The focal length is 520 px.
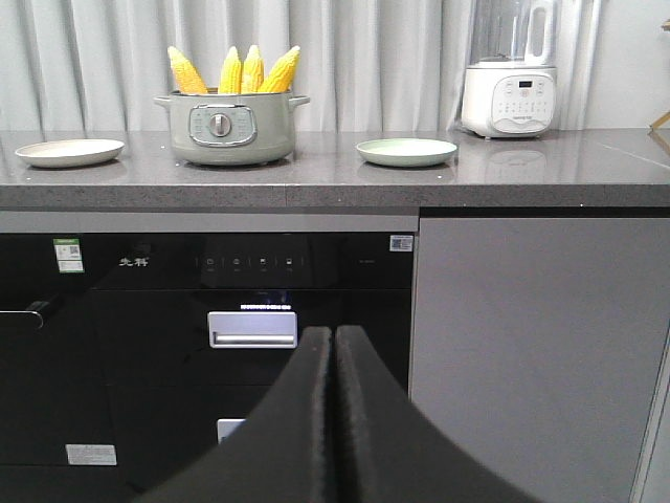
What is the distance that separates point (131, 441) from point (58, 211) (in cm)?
49.2

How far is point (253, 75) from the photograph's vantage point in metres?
1.072

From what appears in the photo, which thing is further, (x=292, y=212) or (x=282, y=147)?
(x=282, y=147)

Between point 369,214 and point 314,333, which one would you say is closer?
point 314,333

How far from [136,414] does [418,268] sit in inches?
24.72

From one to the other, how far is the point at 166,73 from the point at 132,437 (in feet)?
3.073

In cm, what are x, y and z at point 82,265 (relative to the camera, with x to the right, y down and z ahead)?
(-45.7, 5.2, 92.3)

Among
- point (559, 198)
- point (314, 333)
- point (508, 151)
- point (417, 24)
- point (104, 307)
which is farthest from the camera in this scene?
point (417, 24)

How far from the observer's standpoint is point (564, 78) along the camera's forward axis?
1.385 m

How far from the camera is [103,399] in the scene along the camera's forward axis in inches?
40.13

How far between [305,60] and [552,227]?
0.832 meters

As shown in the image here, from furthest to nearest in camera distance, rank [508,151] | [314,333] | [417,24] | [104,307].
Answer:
[417,24], [508,151], [104,307], [314,333]

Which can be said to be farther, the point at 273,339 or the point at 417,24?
the point at 417,24

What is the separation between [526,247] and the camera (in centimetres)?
89.3

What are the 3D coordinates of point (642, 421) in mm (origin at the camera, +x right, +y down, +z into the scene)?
(584, 359, 1013)

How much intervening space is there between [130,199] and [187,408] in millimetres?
433

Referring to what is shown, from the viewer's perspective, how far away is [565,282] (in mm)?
914

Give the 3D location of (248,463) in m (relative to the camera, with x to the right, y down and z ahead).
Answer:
(-0.012, 0.029, 0.066)

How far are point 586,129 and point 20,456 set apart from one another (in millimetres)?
1572

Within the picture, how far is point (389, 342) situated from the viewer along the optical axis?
96.8 centimetres

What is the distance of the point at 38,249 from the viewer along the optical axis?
914mm

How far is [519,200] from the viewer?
85.6 centimetres

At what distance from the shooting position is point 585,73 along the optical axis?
4.508 ft
